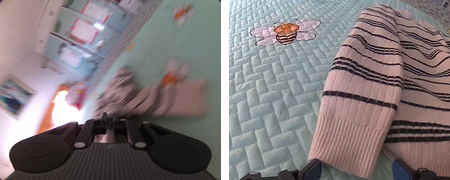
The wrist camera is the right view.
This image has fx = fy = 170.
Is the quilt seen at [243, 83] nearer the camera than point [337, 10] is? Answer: yes
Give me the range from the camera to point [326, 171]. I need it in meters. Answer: The depth is 0.149 m.
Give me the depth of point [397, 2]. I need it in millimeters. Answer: About 683 mm from the camera.
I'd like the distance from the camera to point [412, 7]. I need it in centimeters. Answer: It's 70.1 cm away.
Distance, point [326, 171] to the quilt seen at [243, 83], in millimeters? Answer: Best guess: 165 mm.
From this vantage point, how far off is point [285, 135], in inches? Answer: Point [285, 135] sits about 7.0 in away.
